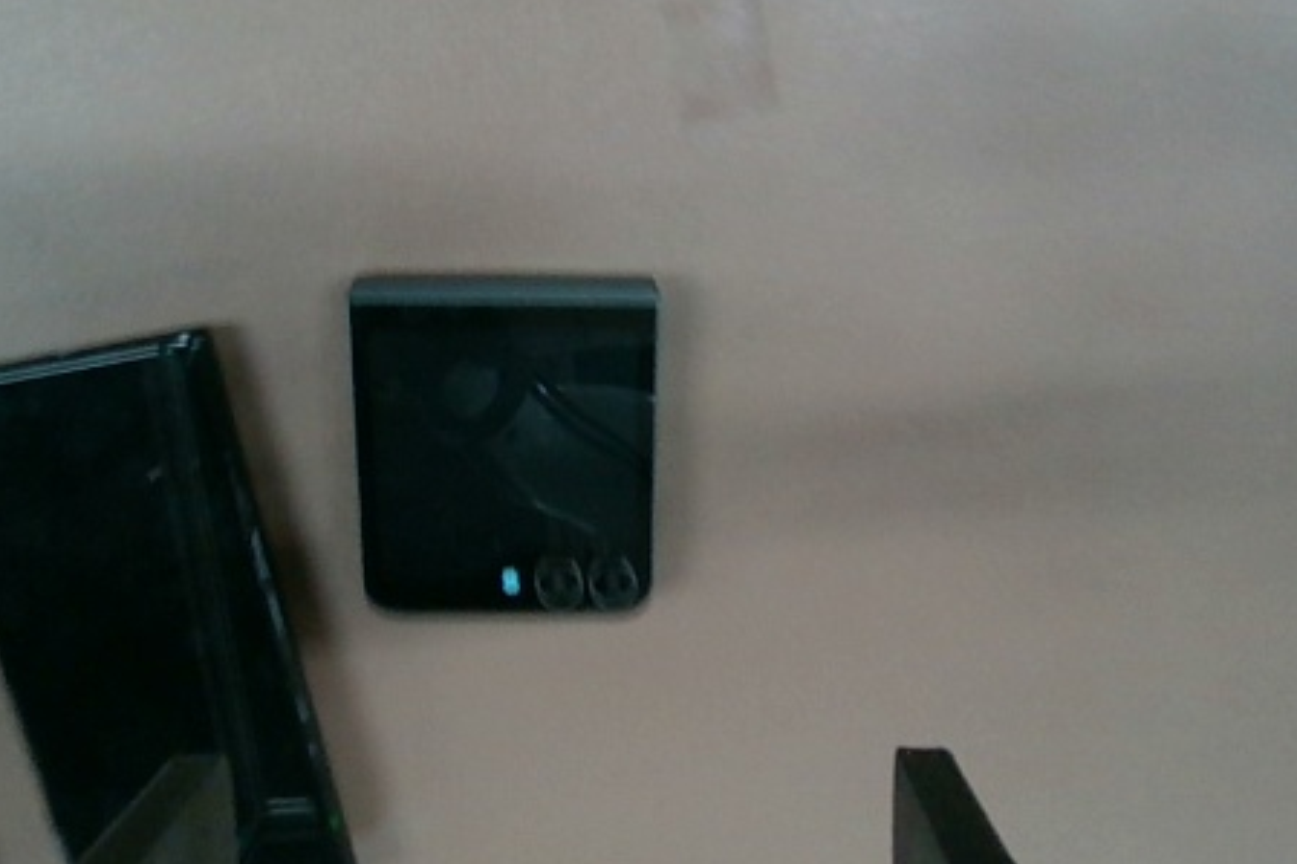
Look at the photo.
Prompt: In a copy of this image mirrored top-to-bottom, is the long black phone @ (x=125, y=614) to the left or right of the squarish black phone @ (x=506, y=446)?
Response: Left

Prompt: Project the centers of the squarish black phone @ (x=506, y=446) and the long black phone @ (x=125, y=614) onto the image's horizontal axis. Which end of the resulting interval, right or left, comes from the squarish black phone @ (x=506, y=446)?
Response: Right

Prompt: Counting pixel rows from the top of the image, which of the squarish black phone @ (x=506, y=446) or the long black phone @ (x=125, y=614) has the higher row index?
Response: The long black phone

